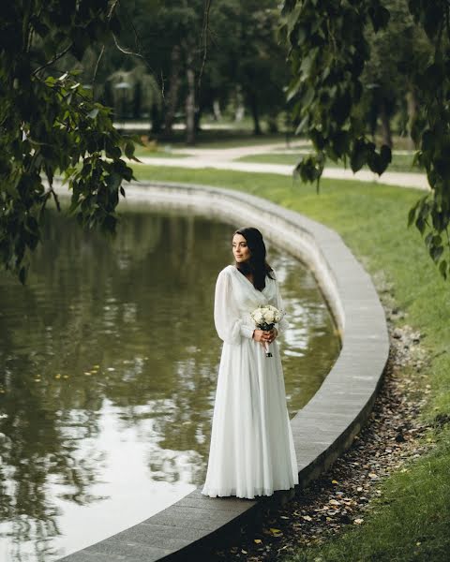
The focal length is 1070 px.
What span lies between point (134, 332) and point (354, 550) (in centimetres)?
890

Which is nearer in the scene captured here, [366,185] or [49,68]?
[49,68]

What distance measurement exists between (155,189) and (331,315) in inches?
834

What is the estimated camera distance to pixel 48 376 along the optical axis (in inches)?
492

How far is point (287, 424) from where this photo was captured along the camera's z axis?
7145 mm

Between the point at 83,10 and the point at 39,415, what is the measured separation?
251 inches

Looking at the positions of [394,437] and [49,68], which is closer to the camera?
[49,68]

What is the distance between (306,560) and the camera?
6234 millimetres

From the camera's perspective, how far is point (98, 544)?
6207mm

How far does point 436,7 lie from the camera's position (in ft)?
16.5

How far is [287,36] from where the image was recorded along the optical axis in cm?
521

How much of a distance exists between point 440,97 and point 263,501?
3132 mm

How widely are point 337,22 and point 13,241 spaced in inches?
86.5

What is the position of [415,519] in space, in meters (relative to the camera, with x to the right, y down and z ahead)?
(1.20, 1.50, 6.71)

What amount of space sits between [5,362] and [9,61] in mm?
8548

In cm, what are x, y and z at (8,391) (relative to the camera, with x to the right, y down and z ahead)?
(-239, 122, 1180)

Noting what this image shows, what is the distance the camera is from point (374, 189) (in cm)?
3070

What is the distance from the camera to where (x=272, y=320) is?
6.97m

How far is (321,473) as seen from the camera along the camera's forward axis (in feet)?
26.3

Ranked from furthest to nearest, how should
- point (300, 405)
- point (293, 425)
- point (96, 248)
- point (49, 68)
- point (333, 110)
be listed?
point (96, 248) → point (300, 405) → point (293, 425) → point (49, 68) → point (333, 110)

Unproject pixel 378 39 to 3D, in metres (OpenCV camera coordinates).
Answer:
(5.00, -7.87, 34.75)

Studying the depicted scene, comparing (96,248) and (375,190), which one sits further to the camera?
(375,190)

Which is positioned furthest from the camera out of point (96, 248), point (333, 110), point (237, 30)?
point (237, 30)
